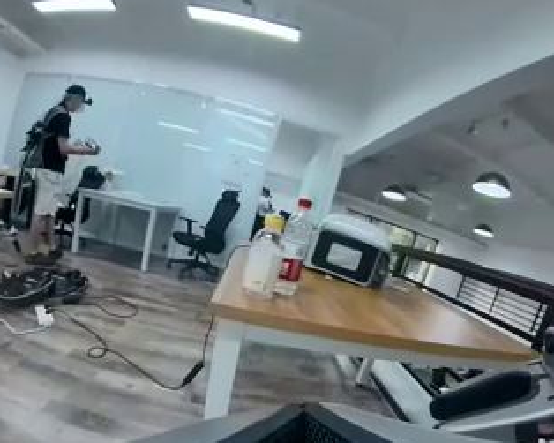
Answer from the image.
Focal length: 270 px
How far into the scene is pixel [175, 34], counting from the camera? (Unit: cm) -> 373.1
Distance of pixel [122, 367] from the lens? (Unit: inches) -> 46.3
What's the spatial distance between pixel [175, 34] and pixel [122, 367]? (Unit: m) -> 4.500
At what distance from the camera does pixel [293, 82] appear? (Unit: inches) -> 153.2
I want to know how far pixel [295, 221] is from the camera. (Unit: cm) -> 62.2
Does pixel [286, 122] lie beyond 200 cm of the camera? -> Yep.
